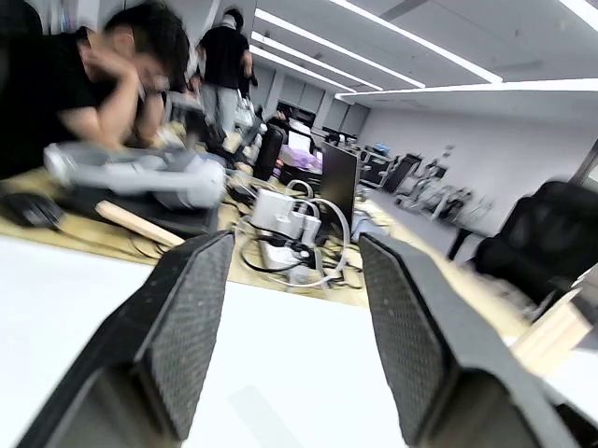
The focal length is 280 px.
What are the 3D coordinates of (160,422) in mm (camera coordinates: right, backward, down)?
(-28, -58, 39)

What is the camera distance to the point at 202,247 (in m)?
0.077

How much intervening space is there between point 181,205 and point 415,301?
1.683 ft

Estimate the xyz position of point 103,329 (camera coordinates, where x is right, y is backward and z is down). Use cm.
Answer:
(-3.8, -5.5, 1.9)

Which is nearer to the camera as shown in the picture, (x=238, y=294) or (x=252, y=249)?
(x=238, y=294)

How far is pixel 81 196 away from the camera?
45.8cm

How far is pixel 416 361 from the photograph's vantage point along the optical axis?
6.1 cm

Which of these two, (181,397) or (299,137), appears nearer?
(181,397)

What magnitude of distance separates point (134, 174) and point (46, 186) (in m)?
0.158

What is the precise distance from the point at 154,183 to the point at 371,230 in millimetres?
707

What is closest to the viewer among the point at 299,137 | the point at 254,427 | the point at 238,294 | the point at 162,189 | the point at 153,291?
the point at 153,291

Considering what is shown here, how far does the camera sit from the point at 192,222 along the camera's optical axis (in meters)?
0.510

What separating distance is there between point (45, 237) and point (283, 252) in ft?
1.124

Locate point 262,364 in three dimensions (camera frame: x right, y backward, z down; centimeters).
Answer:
(-3.8, -30.5, 14.4)

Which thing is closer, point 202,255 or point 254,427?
point 202,255

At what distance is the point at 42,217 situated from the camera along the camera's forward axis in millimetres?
379

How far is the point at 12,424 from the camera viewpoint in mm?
184

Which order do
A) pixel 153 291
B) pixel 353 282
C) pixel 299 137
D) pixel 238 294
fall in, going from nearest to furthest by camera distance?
pixel 153 291 → pixel 238 294 → pixel 353 282 → pixel 299 137

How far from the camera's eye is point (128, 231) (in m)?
0.453

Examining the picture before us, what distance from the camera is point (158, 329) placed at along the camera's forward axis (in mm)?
55

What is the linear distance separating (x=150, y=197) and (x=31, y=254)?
200 millimetres

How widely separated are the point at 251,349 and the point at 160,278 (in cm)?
28.1

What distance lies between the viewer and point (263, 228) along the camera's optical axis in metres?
0.581
